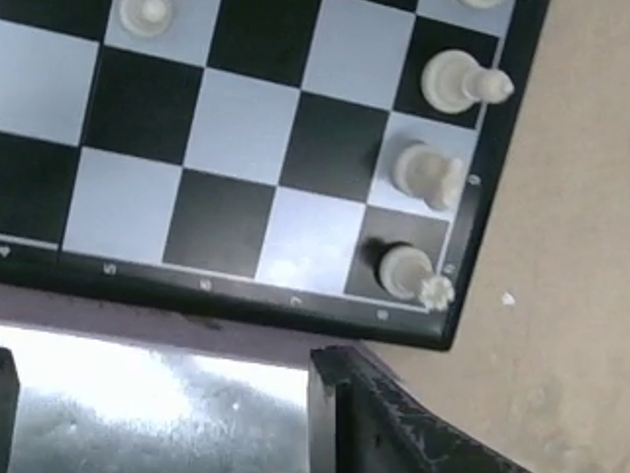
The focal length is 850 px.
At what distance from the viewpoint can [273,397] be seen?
0.994 feet

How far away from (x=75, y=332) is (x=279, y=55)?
10.5cm

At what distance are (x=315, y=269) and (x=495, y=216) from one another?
7.7 cm

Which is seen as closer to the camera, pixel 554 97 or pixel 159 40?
pixel 159 40

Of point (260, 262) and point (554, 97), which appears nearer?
point (260, 262)

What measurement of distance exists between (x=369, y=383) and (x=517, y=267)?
217 millimetres

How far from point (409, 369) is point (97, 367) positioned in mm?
117

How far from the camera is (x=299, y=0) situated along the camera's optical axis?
261mm

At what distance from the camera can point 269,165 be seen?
0.270 metres

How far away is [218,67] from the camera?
258 millimetres

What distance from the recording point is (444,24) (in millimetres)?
278

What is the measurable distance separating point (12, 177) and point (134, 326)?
5.8 centimetres

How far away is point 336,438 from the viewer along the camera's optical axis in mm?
131

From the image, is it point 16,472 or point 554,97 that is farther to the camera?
point 554,97

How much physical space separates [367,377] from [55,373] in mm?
181

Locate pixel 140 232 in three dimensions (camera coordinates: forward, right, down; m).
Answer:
(0.262, -0.056, -0.001)

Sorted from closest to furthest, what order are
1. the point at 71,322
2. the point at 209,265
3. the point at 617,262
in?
the point at 71,322 < the point at 209,265 < the point at 617,262

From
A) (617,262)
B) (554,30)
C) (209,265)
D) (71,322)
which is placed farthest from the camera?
(617,262)

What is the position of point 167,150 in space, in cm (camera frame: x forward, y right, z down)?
(25.8, -4.6, -2.7)

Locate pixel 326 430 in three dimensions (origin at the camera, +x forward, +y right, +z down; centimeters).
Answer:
(13.8, 0.1, 3.1)

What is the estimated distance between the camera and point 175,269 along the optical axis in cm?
26.8

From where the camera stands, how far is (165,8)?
0.802 ft

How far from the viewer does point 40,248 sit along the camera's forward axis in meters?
0.253
